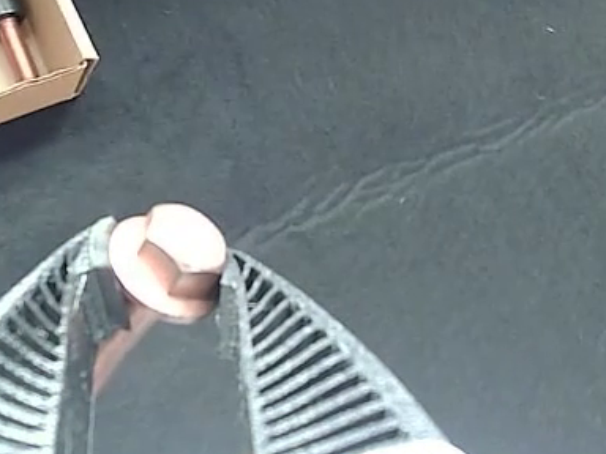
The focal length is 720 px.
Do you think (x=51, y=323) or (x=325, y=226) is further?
(x=325, y=226)

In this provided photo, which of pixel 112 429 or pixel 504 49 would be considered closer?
pixel 112 429

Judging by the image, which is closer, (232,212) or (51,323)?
(51,323)

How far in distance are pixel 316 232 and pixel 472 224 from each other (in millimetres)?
92

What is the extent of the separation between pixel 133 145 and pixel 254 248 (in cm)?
7.0

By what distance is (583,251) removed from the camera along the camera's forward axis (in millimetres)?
410

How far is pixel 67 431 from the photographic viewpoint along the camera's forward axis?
0.089m

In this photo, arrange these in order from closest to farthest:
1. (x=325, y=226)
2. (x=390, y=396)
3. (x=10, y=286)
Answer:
(x=390, y=396) → (x=10, y=286) → (x=325, y=226)

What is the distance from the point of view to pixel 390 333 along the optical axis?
34.4 cm

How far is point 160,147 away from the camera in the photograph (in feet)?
0.998

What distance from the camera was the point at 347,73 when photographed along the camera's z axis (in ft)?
1.188

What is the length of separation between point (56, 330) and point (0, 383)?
0.013m

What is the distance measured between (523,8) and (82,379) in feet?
1.304

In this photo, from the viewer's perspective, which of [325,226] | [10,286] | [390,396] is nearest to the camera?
[390,396]

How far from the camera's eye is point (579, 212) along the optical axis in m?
0.417

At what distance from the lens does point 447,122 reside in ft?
1.266

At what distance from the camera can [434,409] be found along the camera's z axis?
347 mm

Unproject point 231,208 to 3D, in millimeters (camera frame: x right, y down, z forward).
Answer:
(-32, -8, 316)

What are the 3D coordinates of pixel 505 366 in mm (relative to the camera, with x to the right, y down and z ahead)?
(98, 67, 370)

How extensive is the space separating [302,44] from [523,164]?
141 mm

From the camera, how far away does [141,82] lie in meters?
0.304

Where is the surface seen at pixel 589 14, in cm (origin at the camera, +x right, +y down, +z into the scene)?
(17.6, -13.2, 45.8)
